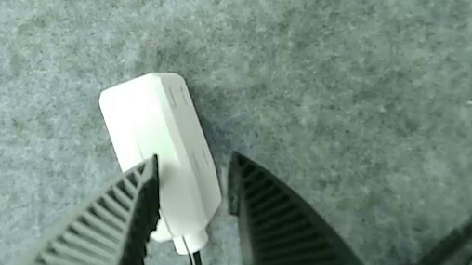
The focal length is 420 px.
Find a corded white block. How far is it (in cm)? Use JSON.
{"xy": [149, 112], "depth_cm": 13.0}
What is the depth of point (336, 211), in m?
0.146
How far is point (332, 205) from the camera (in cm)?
14.6
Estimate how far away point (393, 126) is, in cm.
14.5
